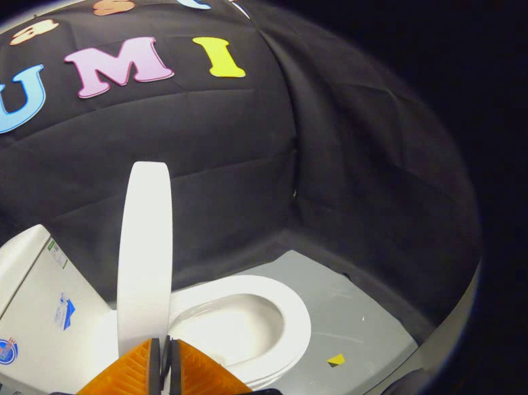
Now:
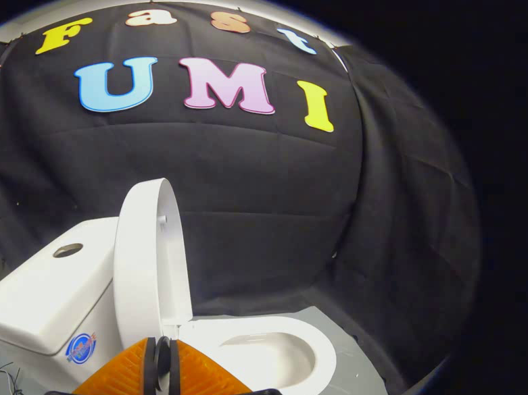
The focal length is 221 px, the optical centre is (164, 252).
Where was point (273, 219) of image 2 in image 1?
[209, 177]
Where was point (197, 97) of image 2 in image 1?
[90, 86]
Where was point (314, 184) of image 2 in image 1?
[241, 130]
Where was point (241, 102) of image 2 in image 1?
[135, 75]
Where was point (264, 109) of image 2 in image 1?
[161, 74]
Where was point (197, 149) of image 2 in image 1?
[104, 133]
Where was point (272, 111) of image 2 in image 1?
[170, 73]
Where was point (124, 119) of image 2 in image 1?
[28, 131]
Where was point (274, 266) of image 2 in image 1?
[231, 222]
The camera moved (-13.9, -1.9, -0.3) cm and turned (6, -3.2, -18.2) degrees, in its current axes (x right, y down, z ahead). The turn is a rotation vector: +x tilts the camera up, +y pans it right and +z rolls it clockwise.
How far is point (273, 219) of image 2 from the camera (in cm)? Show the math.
Match in image 1: (209, 177)
Lens distortion: too large to triangulate
Depth by eye ≈ 79.5 cm
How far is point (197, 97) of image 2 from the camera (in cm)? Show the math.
Match in image 1: (90, 86)
Lens distortion: too large to triangulate
Depth by eye ≈ 58.7 cm
